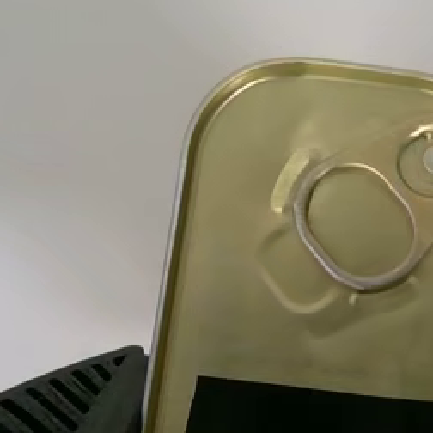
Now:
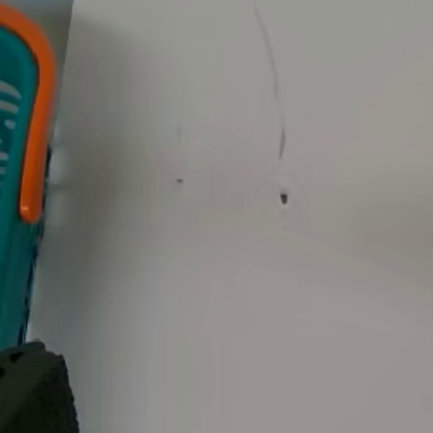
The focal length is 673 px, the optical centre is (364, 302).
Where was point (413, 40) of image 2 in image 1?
out of view
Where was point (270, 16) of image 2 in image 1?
out of view
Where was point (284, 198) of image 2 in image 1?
out of view
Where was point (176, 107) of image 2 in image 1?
out of view
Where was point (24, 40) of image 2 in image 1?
out of view
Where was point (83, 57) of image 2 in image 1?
out of view
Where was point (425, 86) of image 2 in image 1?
out of view
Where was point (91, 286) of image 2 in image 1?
out of view
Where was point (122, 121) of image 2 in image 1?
out of view
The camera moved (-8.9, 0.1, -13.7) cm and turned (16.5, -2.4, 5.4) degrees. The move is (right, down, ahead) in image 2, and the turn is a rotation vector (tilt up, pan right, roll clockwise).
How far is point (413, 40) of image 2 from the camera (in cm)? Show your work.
In image 1: out of view, so can't triangulate
Depth by eye ≈ 42.7 cm
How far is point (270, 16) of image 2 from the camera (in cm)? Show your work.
In image 1: out of view, so can't triangulate
Depth by eye ≈ 41.7 cm
